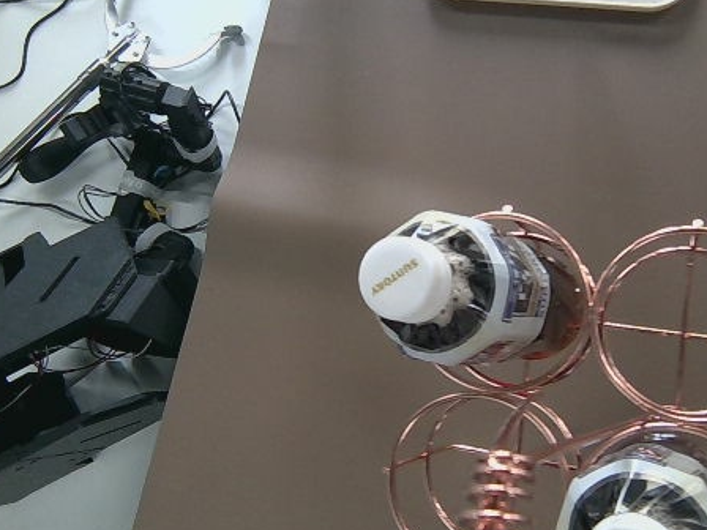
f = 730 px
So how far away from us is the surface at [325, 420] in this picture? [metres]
0.592
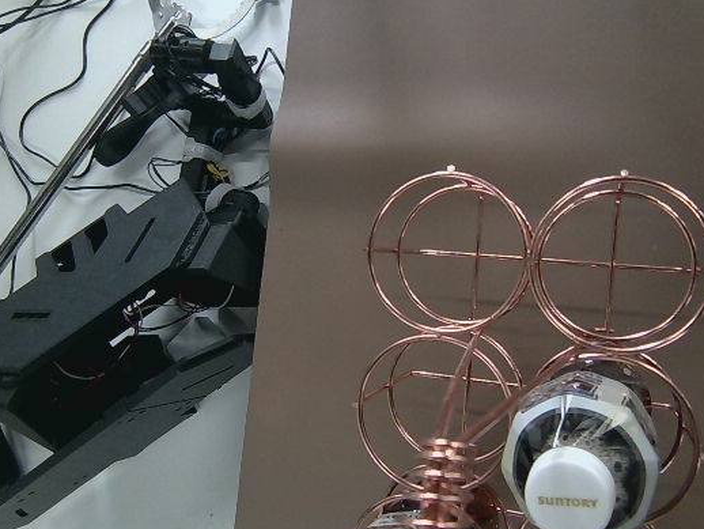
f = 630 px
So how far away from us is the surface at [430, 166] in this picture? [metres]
0.509
